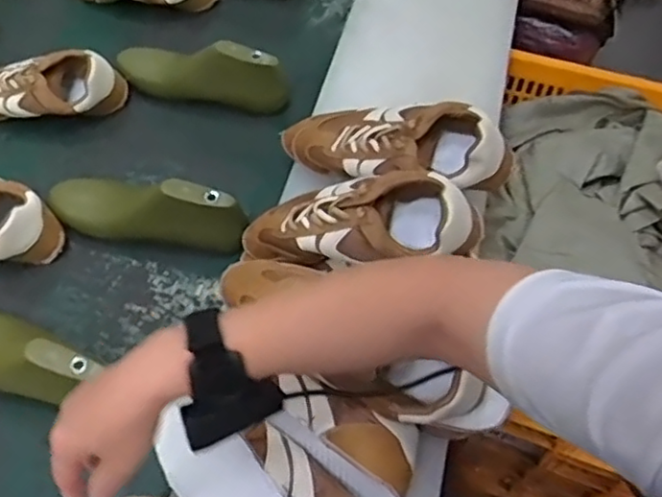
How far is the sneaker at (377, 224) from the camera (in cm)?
66.3
